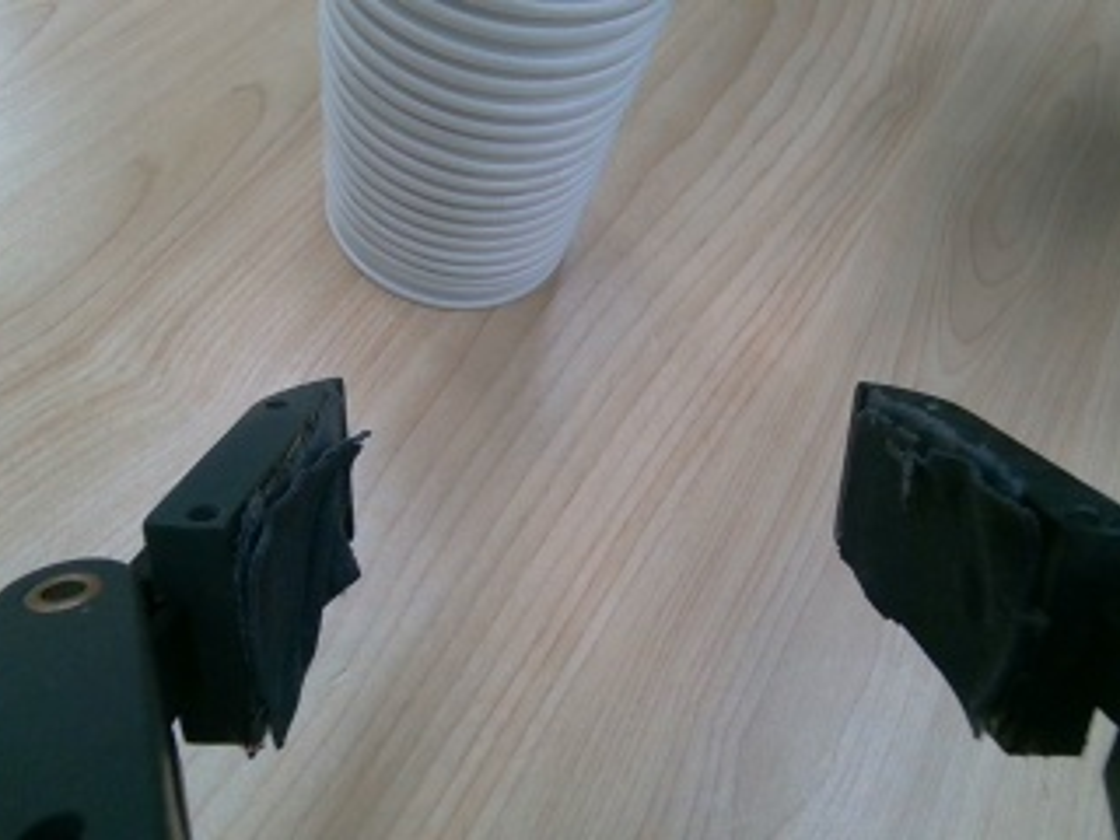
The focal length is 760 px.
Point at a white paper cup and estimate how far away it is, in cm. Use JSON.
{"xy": [477, 89], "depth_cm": 14.3}
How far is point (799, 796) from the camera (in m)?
0.175
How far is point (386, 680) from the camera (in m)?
0.166
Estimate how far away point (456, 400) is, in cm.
19.8
